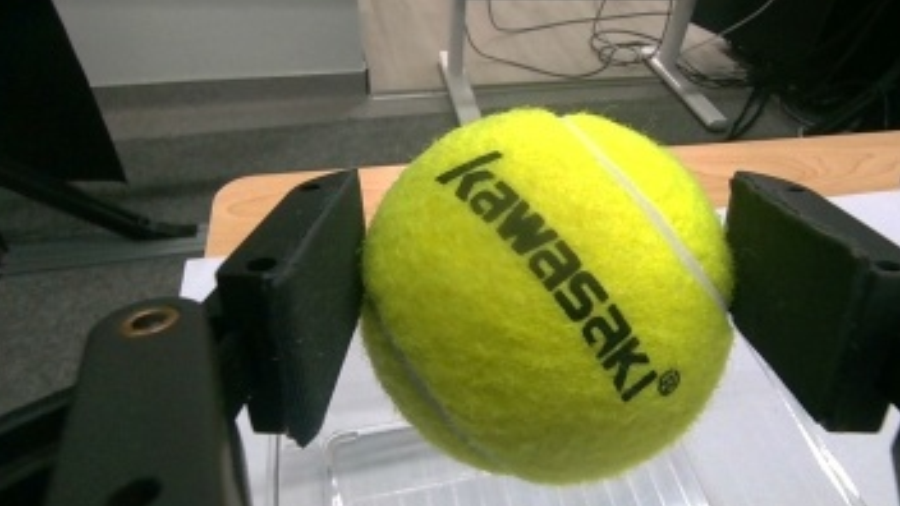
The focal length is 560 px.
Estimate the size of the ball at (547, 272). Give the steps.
Actual size ≈ 6.3 cm
Edge pixels: (540, 481), (553, 116)
Apparent size = sqrt((553 - 540)^2 + (481 - 116)^2) = 365 px
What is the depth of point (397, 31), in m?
2.00
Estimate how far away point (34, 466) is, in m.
0.07
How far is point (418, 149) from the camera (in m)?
1.52
